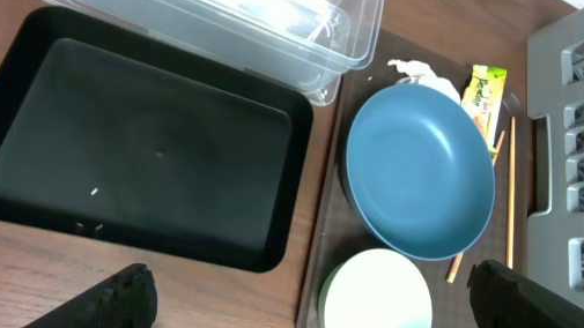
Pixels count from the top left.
Operator: Give me the depth of point 73,178.
Robot: 345 millimeters
Operator: Is point 359,312 more than 600 millimeters from where the picture was taken? Yes or no?
Robot: no
Operator: Has point 81,187 got more than 780 millimeters of space between it and the camera? Yes or no?
Robot: no
Operator: What's the range from the camera to point 31,165?
Robot: 337 millimeters
Operator: How far from the camera would you say point 329,69 is?
Robot: 368 millimeters
